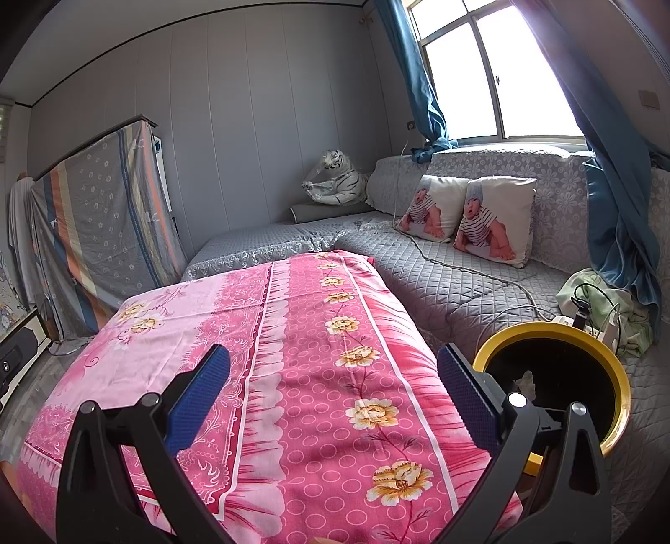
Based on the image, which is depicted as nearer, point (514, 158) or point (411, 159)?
point (514, 158)

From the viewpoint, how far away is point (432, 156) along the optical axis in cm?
154.4

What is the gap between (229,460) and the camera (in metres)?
0.184

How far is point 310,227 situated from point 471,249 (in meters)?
1.223

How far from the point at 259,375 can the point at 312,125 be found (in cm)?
245.1

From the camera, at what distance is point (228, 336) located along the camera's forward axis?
41.1 cm

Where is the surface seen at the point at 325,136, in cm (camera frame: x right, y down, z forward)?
(-9.0, -132.2, 226.8)

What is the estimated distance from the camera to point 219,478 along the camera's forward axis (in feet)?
0.529

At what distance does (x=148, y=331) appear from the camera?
0.443 m

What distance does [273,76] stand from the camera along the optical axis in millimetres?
1913

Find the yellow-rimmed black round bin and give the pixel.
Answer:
(620, 402)

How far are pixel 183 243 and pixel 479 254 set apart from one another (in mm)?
2388

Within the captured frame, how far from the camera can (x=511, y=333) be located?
0.331 meters

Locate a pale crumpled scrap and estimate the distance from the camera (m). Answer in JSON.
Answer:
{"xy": [526, 383], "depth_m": 0.307}

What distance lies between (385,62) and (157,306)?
9.334 feet

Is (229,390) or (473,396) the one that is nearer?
(473,396)

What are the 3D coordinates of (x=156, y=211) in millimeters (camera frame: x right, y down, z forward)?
(-1351, -460, 1576)

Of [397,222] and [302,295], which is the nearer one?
[302,295]

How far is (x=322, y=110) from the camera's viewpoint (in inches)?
85.45
